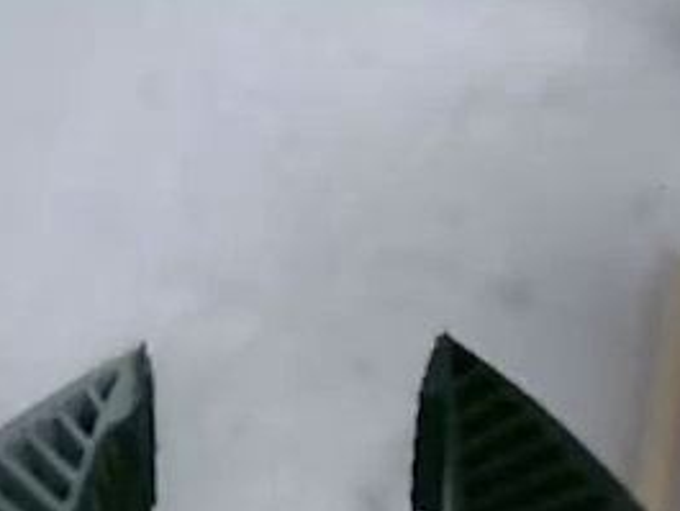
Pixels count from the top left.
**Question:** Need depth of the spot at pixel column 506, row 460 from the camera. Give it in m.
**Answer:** 0.116 metres

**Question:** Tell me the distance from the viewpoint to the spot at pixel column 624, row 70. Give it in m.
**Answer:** 0.253 metres

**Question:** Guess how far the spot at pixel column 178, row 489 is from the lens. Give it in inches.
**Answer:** 8.3 inches

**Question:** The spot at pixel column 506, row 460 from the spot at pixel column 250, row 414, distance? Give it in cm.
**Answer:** 10.8 centimetres

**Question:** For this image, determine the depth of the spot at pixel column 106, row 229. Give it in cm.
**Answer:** 24.5 centimetres

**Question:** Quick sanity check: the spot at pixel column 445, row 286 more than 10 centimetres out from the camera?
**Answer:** yes

